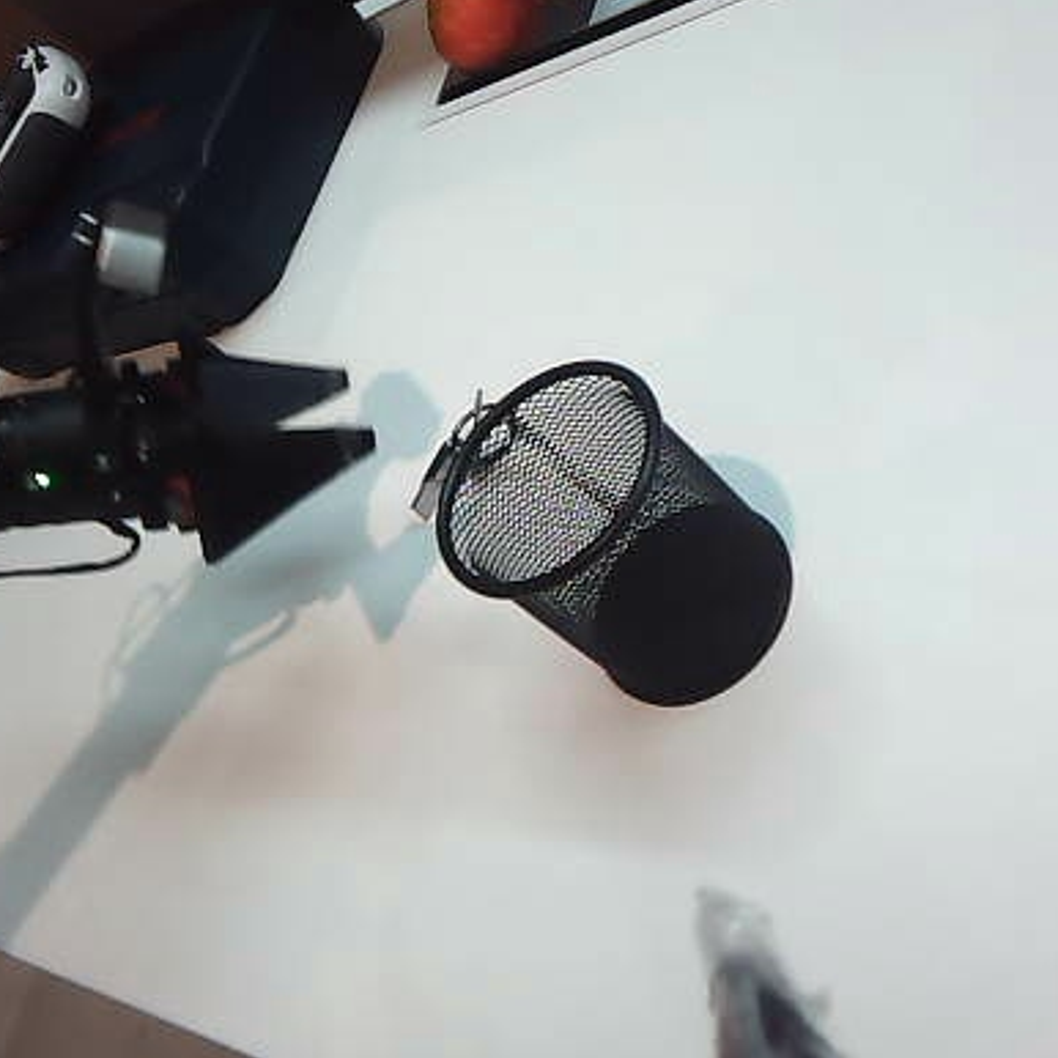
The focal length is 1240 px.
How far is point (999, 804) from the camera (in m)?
0.363
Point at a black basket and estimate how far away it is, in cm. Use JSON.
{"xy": [579, 511], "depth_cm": 46.0}
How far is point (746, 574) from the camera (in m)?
0.433
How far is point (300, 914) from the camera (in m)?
0.529
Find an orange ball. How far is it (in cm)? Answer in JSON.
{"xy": [483, 9], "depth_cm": 77.0}
